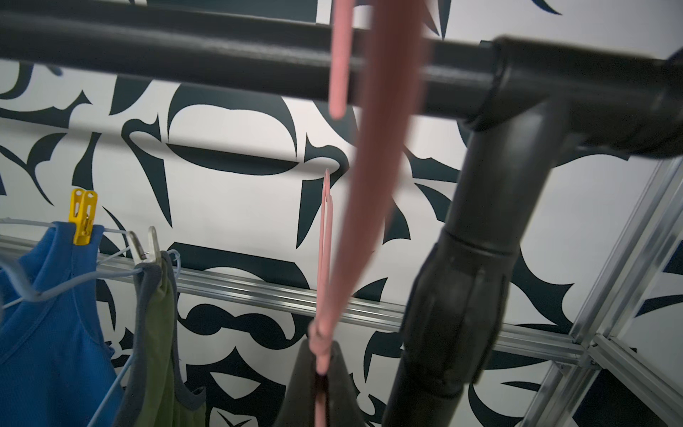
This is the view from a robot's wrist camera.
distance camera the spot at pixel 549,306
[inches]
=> 14.9 in.
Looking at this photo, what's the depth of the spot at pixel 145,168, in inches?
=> 15.5 in.
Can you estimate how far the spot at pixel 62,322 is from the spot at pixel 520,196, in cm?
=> 40.5 cm.
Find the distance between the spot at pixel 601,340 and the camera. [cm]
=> 35.6 cm.
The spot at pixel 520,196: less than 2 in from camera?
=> No.
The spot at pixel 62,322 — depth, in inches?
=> 10.1 in.
